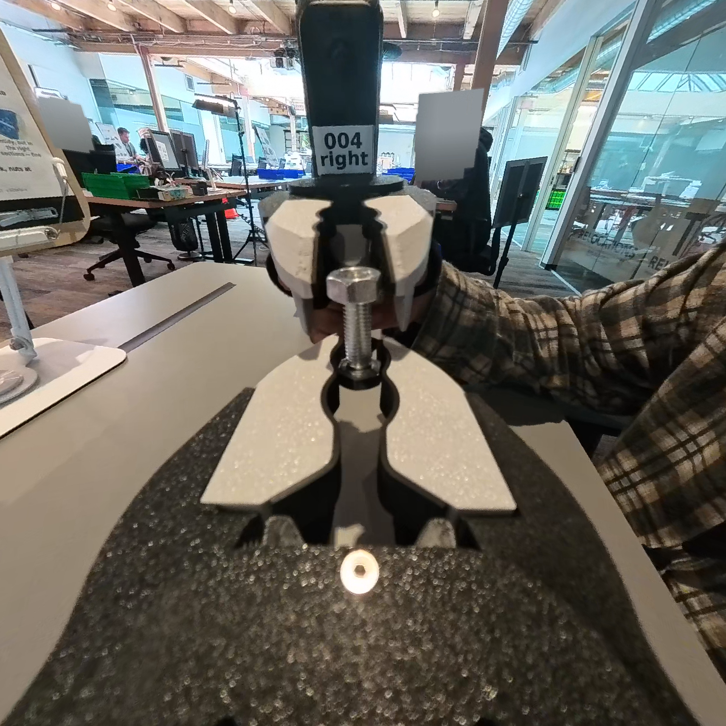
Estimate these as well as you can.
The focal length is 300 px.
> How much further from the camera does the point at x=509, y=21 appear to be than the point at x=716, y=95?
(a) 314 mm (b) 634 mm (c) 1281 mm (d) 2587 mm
c
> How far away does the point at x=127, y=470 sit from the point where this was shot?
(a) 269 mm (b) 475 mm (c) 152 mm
a
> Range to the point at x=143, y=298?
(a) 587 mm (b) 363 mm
a
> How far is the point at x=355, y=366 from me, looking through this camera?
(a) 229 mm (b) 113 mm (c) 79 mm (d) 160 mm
b
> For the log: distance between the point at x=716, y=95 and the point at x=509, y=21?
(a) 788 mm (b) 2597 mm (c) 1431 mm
b
